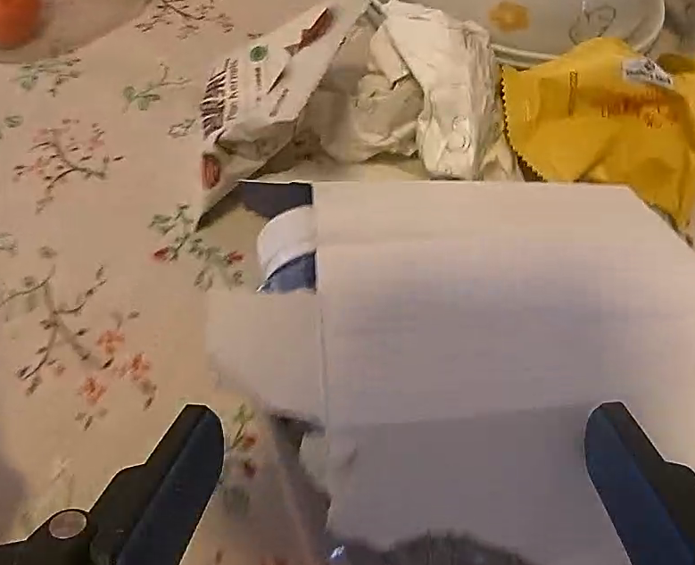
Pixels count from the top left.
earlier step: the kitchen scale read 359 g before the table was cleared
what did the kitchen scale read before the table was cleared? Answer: 359 g
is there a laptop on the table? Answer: no, there isn't one
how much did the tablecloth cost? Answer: can't tell from the photo
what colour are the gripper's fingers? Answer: black or dark blue
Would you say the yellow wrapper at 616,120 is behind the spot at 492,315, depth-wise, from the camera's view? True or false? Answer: True.
